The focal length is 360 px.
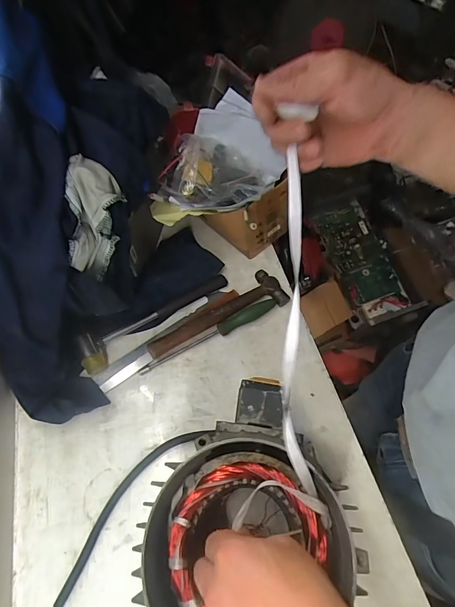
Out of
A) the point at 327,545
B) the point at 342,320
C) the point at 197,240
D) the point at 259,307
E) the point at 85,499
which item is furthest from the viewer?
the point at 342,320

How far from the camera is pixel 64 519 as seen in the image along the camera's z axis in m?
0.47

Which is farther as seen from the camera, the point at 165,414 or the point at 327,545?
the point at 165,414

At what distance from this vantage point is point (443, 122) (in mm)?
288

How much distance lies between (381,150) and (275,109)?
9.5 centimetres

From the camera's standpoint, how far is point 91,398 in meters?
0.52

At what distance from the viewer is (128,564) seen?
1.461 feet

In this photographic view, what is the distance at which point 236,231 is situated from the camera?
0.62 metres

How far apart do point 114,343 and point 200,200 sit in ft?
0.88

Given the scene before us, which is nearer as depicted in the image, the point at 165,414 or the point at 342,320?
the point at 165,414

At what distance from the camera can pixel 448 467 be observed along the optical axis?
1.024 ft

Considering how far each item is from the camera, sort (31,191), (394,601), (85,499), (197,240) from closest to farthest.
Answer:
1. (31,191)
2. (394,601)
3. (85,499)
4. (197,240)

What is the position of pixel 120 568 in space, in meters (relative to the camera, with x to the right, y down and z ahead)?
(-0.131, 0.326, 0.442)

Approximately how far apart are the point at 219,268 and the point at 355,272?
65.5 centimetres

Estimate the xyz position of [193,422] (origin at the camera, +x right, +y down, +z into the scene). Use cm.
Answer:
(-4.9, 17.5, 52.6)

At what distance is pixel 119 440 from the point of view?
517 mm

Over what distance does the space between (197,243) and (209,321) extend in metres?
0.18

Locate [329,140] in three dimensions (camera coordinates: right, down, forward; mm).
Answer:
(81, -130, 287)

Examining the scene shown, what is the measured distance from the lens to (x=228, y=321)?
58.6cm

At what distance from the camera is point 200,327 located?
572 mm

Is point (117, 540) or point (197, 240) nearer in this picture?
point (117, 540)

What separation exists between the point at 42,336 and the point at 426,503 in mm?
485

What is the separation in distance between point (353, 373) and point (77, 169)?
99.4 centimetres
